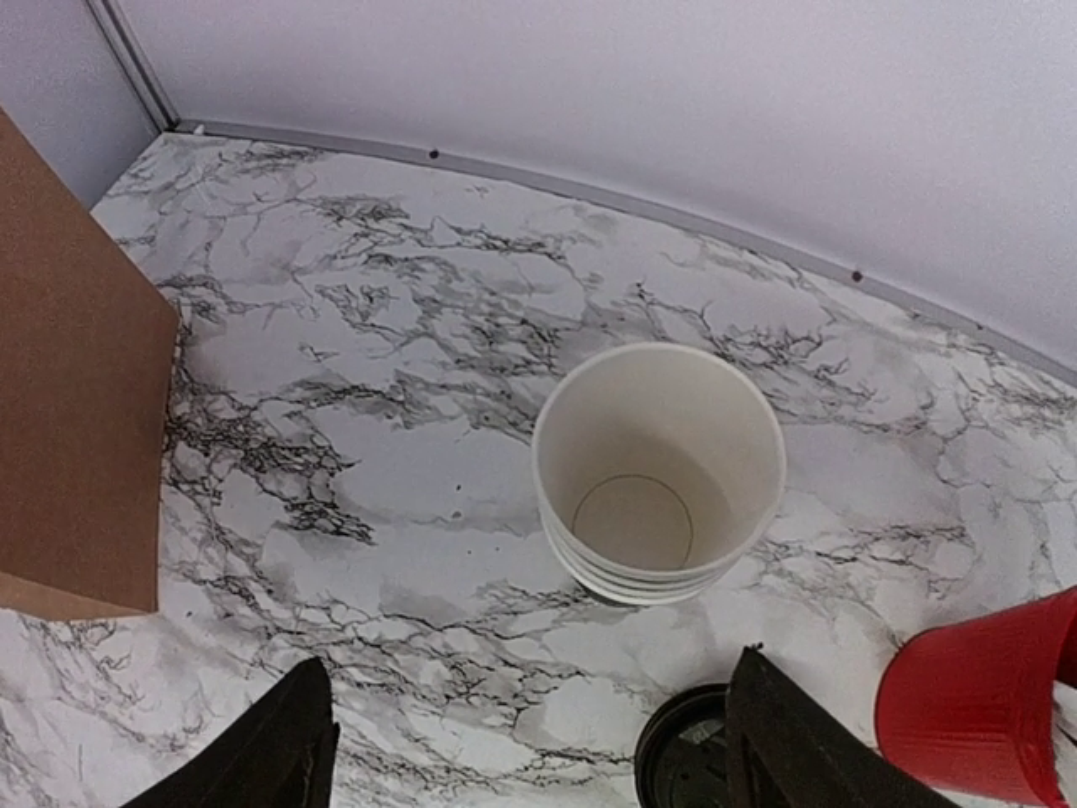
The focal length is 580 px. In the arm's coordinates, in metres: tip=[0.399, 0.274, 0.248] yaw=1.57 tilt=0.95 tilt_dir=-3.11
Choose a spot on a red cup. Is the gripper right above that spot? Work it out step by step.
Red cup: at (963, 706)
Where the gripper would land: (552, 690)
Error right in the image ≈ 0.202 m
Error up in the image ≈ -0.039 m
Image right, in the arm's axes = (cos(yaw), sin(yaw)) = (cos(1.57), sin(1.57)) = (0.001, 1.000)
Image up, in the arm's axes = (-sin(yaw), cos(yaw)) = (-1.000, 0.001)
Move = error right × image right + error up × image up = 0.202 × (0.001, 1.000) + (-0.039) × (-1.000, 0.001) = (0.039, 0.202) m
New position = tip + move = (0.399, 0.274) + (0.039, 0.202) = (0.438, 0.476) m
Distance to move = √(0.039² + 0.202²) = 0.206 m
Lined up (within 0.02 m)? 0.206 ≥ 0.02, so no
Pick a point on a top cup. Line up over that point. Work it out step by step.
Top cup: at (657, 446)
Where the gripper would land: (552, 690)
Error right in the image ≈ 0.053 m
Error up in the image ≈ 0.106 m
Image right, in the arm's axes = (cos(yaw), sin(yaw)) = (cos(1.57), sin(1.57)) = (0.001, 1.000)
Image up, in the arm's axes = (-sin(yaw), cos(yaw)) = (-1.000, 0.001)
Move = error right × image right + error up × image up = 0.053 × (0.001, 1.000) + 0.106 × (-1.000, 0.001) = (-0.106, 0.053) m
New position = tip + move = (0.399, 0.274) + (-0.106, 0.053) = (0.293, 0.327) m
Distance to move = √((-0.106)² + 0.053²) = 0.119 m
Lined up to begin with (within 0.02 m)? 0.119 ≥ 0.02, so no
